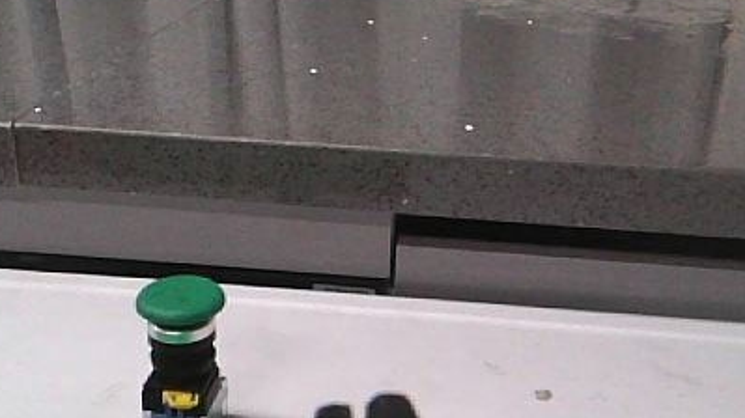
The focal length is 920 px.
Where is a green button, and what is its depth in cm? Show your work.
Position in the image: (180, 301)
Edges: (137, 302), (223, 302)
Apparent size = 223 − 137 = 86 px
Real size ≈ 3.6 cm
Depth = focal length × real size ÷ apparent size = 920 × 3.6 ÷ 86 = 38.5 cm
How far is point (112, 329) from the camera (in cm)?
51.9
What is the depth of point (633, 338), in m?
0.524
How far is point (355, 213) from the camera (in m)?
0.549
